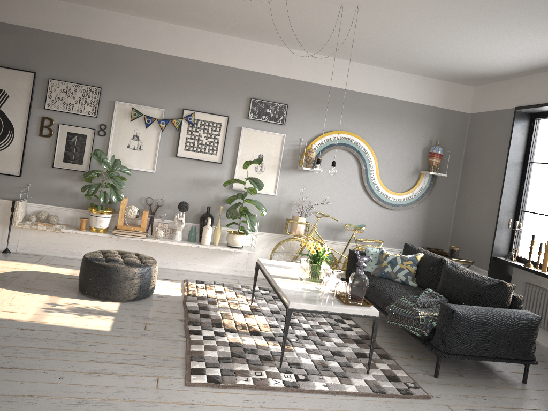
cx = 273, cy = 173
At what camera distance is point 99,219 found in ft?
17.9

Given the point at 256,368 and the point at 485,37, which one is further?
the point at 485,37

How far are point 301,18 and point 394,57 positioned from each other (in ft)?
4.97

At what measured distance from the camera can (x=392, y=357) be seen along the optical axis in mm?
4079

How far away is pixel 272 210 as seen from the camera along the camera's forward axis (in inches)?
243

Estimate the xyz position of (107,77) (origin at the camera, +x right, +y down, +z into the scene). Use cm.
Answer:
(-201, -115, 570)

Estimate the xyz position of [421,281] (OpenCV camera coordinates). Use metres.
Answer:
(1.60, 1.17, 5.13)

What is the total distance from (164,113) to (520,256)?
4624 millimetres

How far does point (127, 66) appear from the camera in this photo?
5739 millimetres

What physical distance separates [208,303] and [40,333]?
164 centimetres

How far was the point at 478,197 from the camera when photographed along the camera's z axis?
20.4ft

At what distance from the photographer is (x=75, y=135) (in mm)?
5640

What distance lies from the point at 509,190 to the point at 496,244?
0.68 metres

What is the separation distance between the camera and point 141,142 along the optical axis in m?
5.79

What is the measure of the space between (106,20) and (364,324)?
14.9ft

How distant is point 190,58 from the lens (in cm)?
588

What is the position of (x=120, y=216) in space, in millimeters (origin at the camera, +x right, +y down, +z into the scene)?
(-1799, 508, 5557)

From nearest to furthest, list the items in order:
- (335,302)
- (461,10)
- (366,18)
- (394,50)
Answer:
(335,302) → (461,10) → (366,18) → (394,50)

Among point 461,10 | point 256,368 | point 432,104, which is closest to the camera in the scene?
point 256,368

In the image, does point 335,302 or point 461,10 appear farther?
point 461,10

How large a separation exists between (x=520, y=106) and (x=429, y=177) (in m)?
1.48

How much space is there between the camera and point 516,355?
384 cm

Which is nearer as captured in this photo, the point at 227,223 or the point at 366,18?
the point at 366,18
